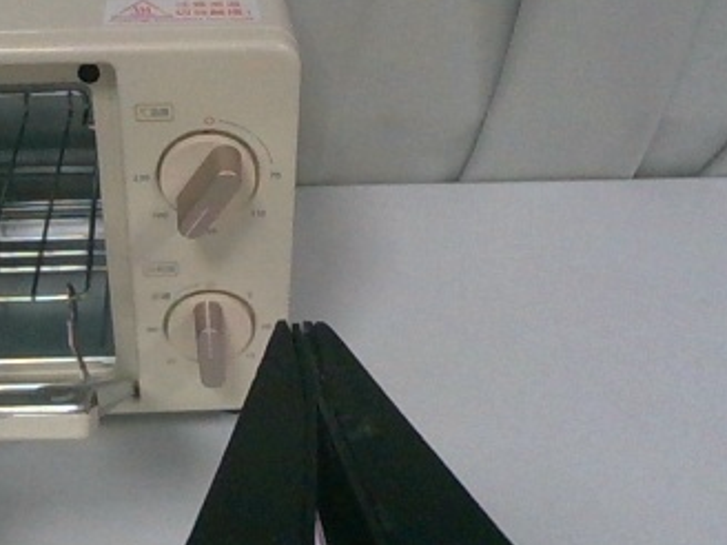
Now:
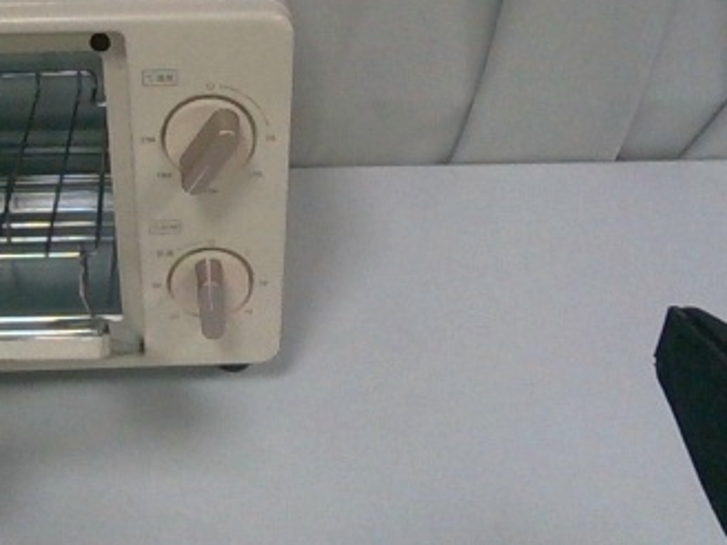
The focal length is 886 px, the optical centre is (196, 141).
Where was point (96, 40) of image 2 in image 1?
[84, 71]
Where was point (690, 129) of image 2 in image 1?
[713, 145]
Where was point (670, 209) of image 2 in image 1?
[693, 230]
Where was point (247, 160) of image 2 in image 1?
[249, 199]
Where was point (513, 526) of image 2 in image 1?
out of view
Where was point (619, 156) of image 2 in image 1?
[637, 173]
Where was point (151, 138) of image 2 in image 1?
[145, 176]
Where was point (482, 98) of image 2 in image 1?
[495, 114]
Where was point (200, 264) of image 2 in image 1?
[199, 308]
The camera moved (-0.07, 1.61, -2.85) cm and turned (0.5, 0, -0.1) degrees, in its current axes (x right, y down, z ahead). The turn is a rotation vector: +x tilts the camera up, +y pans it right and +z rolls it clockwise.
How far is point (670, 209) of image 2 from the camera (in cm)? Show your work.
Match in image 1: (693, 230)
Lens distortion: small
Without the rotation = (693, 230) rotated by (-0.5, 0, 0.1) degrees = (693, 239)
Parallax in y = 239 - 209 = 30 px
Pixels from centre = 239 - 141 = 98 px
Depth = (focal length · move down - pixels from centre · move ahead) / parallax = (886 · 1.61 - 98 · (-2.85)) / 30 = (1426.46 - (-279.3)) / 30 = 1705.76 / 30 = 56.9 cm
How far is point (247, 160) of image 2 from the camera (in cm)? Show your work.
Match in image 1: (249, 199)
Lens distortion: small
Without the rotation = (249, 199) rotated by (-0.5, 0, 0.1) degrees = (249, 207)
Parallax in y = 207 - 160 = 47 px
Pixels from centre = 207 - 141 = 66 px
Depth = (focal length · move down - pixels from centre · move ahead) / parallax = (886 · 1.61 - 66 · (-2.85)) / 47 = (1426.46 - (-188.1)) / 47 = 1614.56 / 47 = 34.4 cm
